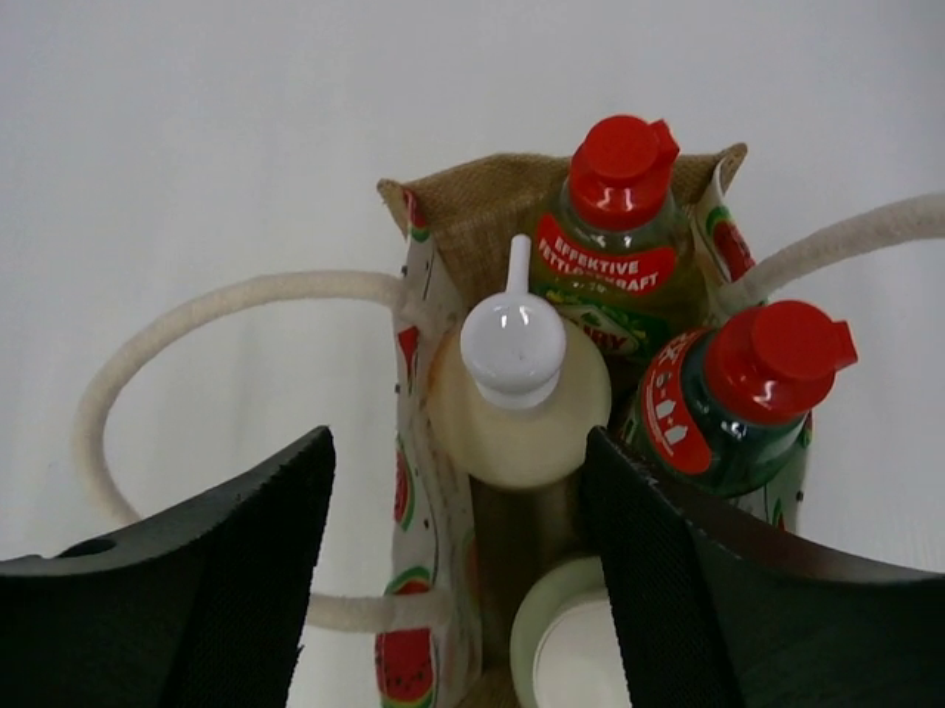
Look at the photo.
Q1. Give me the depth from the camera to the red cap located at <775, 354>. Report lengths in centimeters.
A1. Its depth is about 13.5 cm.

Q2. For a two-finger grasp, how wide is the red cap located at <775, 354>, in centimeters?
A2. I'd say 2.8 cm.

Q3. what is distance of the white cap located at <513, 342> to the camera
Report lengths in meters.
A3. 0.162 m.

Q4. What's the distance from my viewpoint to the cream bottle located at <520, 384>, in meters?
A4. I'd say 0.164 m.

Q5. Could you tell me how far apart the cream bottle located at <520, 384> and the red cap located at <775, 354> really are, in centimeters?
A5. Approximately 6.5 cm.

